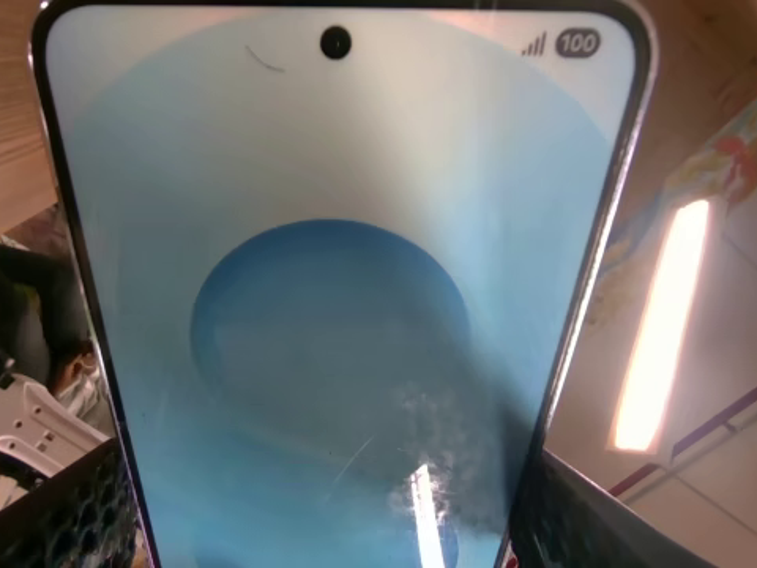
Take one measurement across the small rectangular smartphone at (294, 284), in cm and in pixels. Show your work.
Actual size ≈ 7.2 cm
Opposite edges: (84, 284), (589, 284)
Size in the image = 589 - 84 = 505 px
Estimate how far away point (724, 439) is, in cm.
170.9
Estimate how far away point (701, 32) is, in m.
0.794
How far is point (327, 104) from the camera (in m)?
0.062
